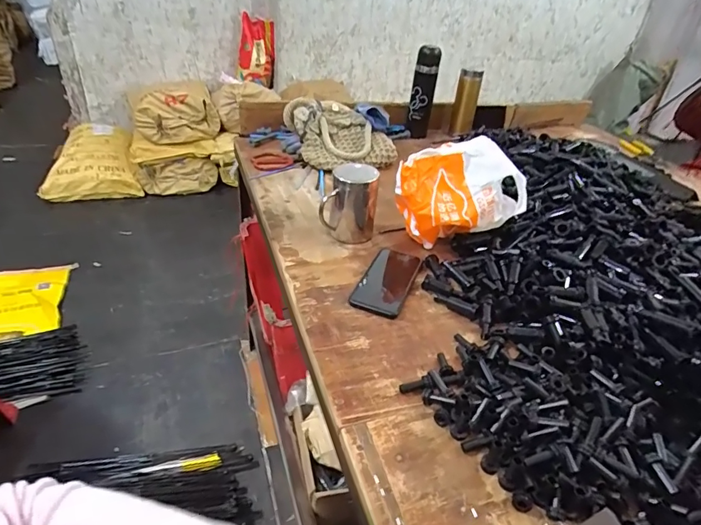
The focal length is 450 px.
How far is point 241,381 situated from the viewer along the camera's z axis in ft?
4.595

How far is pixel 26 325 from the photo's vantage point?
1.486 metres

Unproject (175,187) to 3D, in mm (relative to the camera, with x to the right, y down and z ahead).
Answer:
(-890, -384, 2265)

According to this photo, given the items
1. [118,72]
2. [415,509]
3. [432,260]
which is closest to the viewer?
[415,509]

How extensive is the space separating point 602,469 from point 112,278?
5.931 feet

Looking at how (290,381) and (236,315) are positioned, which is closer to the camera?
(290,381)

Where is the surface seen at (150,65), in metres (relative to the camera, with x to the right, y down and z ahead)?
(-1.095, -1.076, 2.437)

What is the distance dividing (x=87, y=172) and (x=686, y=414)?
2.351m

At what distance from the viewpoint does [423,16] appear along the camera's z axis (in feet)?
8.078

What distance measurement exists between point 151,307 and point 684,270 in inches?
63.56

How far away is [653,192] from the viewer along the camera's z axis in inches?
37.30

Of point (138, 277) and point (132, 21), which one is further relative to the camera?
point (132, 21)

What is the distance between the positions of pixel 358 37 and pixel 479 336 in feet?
7.853

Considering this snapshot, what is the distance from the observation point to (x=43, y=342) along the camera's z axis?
1396 mm

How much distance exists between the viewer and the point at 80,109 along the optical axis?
89.93 inches

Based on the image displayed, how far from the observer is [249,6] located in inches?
92.53

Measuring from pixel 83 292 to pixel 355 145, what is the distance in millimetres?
1262

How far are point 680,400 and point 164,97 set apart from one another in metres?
2.185

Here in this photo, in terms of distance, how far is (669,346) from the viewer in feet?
1.710

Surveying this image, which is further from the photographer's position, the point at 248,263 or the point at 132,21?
the point at 132,21

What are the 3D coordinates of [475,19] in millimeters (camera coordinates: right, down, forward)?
(694, -1347, 2464)

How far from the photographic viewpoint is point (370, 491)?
0.424 m

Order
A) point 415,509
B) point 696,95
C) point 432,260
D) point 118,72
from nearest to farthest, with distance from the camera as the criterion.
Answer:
1. point 415,509
2. point 432,260
3. point 696,95
4. point 118,72
